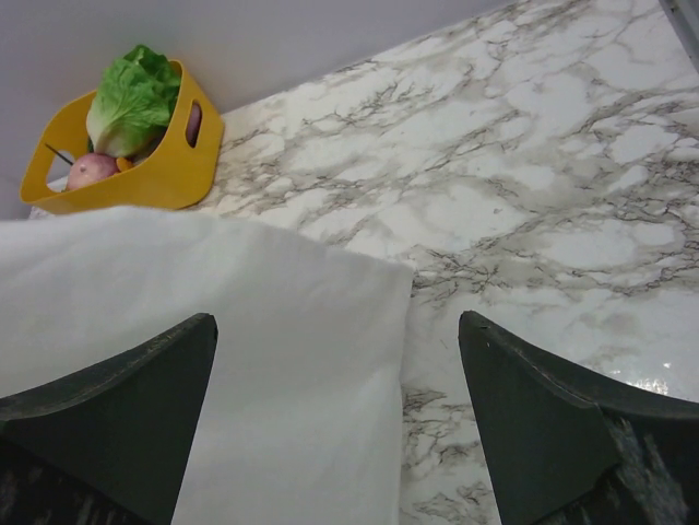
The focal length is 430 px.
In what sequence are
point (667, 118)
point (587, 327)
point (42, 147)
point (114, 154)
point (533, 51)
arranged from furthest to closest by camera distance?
point (42, 147) → point (114, 154) → point (533, 51) → point (667, 118) → point (587, 327)

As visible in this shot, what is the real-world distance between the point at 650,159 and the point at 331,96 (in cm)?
42.1

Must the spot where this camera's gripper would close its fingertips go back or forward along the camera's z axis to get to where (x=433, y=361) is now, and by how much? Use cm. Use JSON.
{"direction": "forward", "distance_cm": 27.2}

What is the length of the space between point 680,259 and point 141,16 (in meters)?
0.703

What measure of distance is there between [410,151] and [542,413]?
1.596ft

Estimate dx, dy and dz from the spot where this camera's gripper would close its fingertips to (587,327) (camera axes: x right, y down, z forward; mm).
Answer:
(215, 36, 230)

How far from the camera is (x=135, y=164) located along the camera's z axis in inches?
25.58

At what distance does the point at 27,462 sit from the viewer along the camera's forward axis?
2.51 inches

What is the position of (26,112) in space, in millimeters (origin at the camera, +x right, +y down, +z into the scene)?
(-560, -262, 729)

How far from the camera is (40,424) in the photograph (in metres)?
0.066

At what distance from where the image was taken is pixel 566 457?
75mm

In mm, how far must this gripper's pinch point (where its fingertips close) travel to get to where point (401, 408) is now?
292

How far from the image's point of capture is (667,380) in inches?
13.39

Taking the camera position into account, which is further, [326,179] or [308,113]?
[308,113]

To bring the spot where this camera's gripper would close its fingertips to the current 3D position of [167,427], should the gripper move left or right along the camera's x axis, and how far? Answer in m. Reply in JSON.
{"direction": "left", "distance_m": 0.042}

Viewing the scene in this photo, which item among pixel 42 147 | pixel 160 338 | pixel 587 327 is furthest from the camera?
pixel 42 147

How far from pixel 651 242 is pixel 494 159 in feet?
0.589

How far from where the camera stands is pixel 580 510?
0.240ft

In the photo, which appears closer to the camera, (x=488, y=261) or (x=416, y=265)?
(x=488, y=261)

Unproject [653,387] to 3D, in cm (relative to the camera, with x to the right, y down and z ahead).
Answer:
(24.3, 9.9, 34.2)

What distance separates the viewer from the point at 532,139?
476 mm

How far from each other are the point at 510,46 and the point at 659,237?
0.308 metres

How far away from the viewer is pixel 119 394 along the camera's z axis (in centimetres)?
8.8

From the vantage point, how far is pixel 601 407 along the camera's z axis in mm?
66

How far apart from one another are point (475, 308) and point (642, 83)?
30.1cm

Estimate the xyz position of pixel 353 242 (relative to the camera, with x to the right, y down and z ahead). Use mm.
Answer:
(1, -27, 518)

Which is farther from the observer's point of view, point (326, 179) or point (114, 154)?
point (114, 154)
